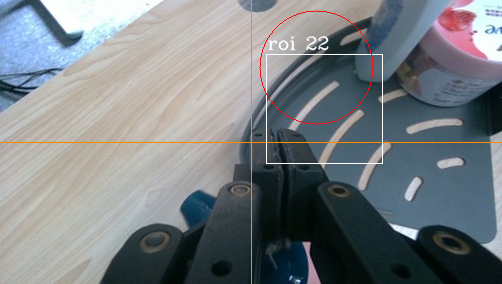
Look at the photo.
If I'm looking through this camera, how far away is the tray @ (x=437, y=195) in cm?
22.7
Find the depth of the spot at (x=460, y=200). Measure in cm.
22.4
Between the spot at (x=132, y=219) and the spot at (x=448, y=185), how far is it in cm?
28.7
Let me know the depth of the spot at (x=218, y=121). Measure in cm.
26.3
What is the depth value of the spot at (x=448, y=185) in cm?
22.9
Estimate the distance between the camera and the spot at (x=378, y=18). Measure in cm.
21.8
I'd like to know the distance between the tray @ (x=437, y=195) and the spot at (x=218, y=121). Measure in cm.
21.4
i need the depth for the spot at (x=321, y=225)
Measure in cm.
7.4
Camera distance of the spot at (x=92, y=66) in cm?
29.6
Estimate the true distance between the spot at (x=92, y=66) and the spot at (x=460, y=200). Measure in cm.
39.9
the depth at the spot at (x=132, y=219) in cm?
23.3
